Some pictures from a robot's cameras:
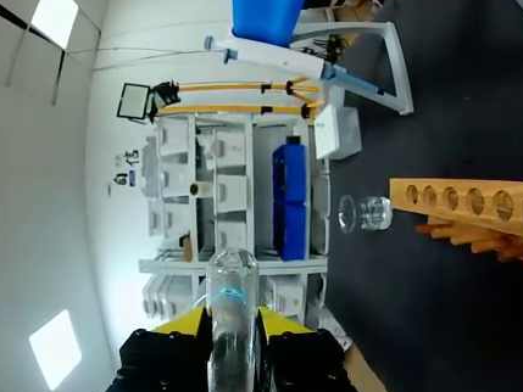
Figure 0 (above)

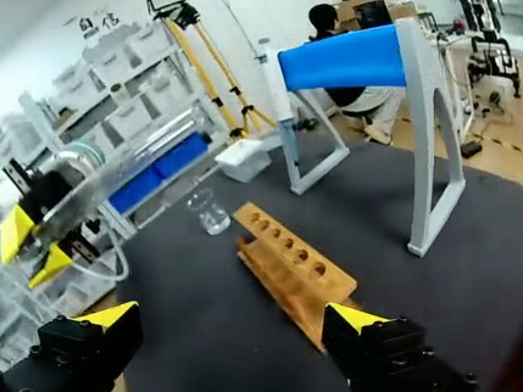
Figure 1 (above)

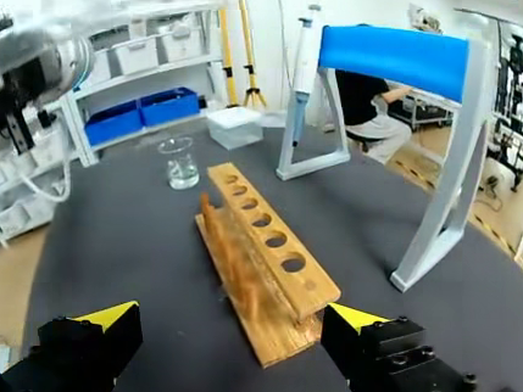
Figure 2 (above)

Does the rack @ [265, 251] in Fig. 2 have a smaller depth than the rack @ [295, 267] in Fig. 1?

Yes

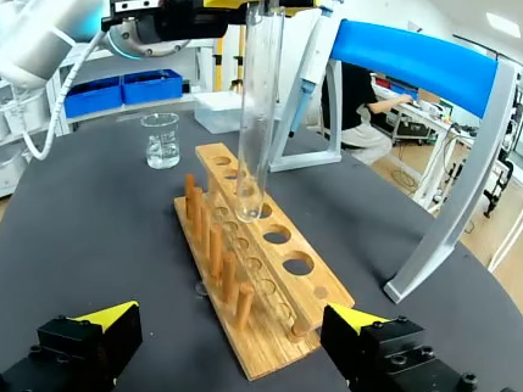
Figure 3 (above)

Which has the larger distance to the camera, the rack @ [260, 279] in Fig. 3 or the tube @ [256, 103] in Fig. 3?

rack

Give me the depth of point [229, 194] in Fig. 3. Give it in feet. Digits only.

0.7

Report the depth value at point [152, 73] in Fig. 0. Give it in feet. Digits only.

7.4

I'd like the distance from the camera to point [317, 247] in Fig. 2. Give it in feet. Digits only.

1.1

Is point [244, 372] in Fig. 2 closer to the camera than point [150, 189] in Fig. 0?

Yes

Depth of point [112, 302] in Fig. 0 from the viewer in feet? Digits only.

7.6

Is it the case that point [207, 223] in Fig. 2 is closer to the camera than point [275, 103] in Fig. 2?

Yes

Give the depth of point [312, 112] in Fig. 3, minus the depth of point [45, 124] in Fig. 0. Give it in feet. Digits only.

4.3

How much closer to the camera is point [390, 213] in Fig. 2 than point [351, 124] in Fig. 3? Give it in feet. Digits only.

4.2

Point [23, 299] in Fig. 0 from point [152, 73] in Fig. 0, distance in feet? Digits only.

7.9

